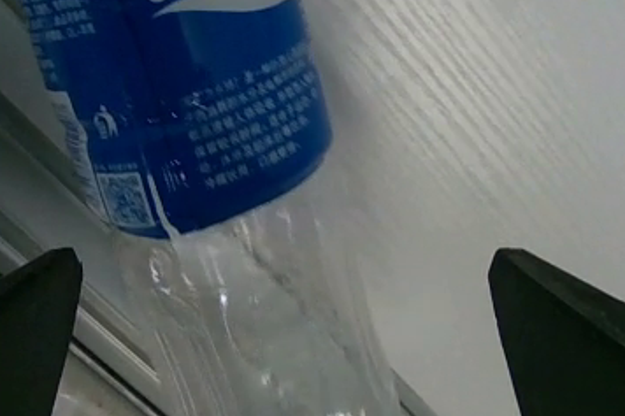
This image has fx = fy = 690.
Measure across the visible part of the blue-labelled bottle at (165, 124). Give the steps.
Physical size: about 5.7 cm
Edge pixels: (72, 152), (321, 79)
Size in pixels = sqrt((321 - 72)^2 + (152 - 79)^2) = 259 px
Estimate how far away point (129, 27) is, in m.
0.131
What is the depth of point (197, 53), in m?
0.135
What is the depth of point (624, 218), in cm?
23.5
